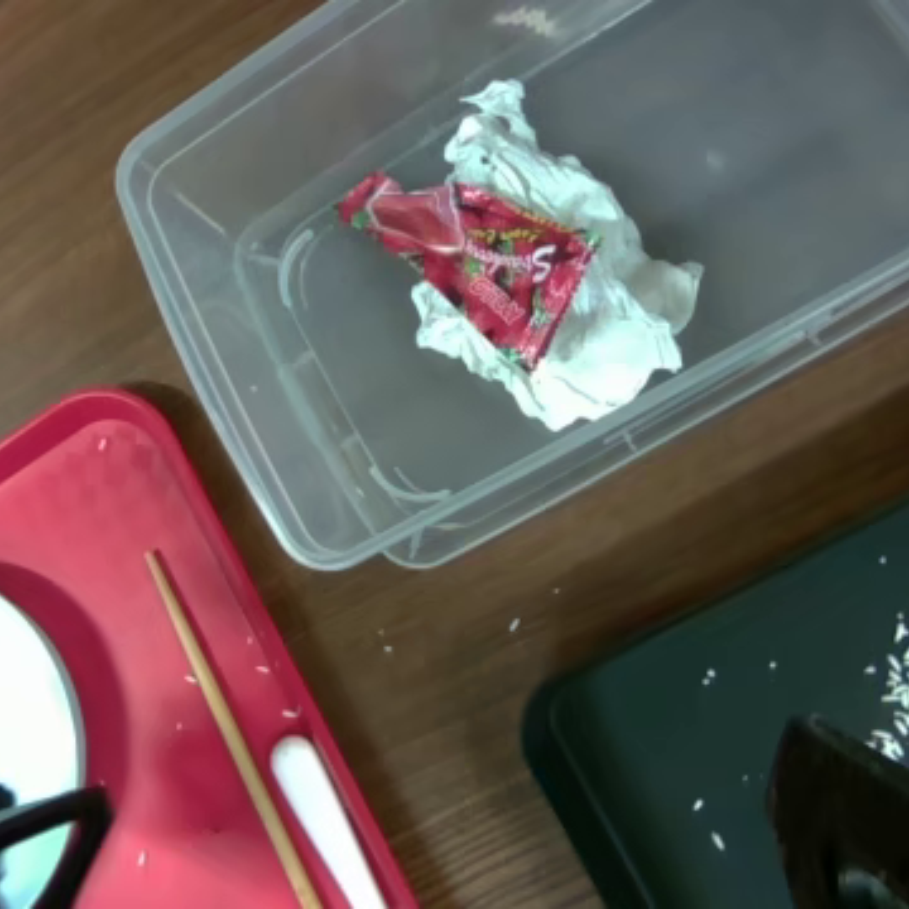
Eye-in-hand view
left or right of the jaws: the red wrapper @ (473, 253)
right
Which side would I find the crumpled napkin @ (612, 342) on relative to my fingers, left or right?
right
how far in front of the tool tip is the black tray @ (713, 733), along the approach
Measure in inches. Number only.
7.1
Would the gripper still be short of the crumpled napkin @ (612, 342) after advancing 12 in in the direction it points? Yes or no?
No.
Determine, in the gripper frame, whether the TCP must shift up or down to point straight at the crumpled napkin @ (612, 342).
down
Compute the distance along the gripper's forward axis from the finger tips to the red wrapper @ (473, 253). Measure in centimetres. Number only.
27.0
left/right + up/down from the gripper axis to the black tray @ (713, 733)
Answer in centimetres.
13.4 to the right and 16.7 down
